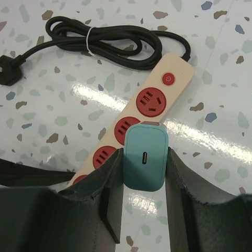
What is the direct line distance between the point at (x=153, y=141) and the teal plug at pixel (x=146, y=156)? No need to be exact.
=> 1 cm
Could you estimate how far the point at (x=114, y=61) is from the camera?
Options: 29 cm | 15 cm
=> 29 cm
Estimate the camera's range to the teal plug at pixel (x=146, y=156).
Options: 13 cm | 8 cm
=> 13 cm
